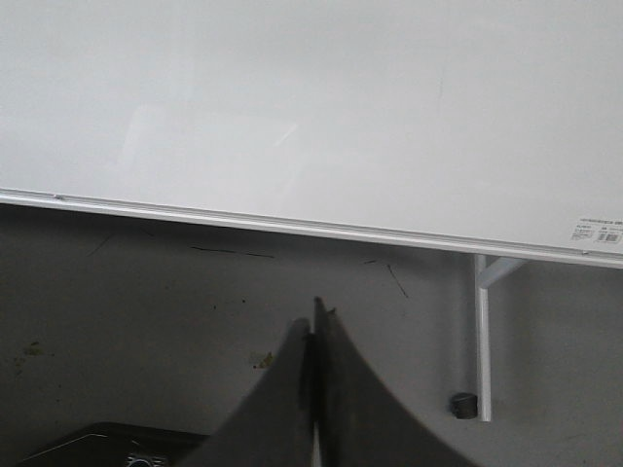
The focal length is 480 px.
Q: I want the one farther from the camera, the surface at (564, 389) or the whiteboard at (293, 97).
A: surface at (564, 389)
Q: Estimate the camera's range to the surface at (399, 422). I need it in cm. Round it. Number only.
A: 7
Q: Give me the direct distance from the surface at (224, 295) to the white bracket leg at (482, 341). I need it in cm. Round it. Number only.
A: 57
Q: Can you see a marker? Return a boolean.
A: false
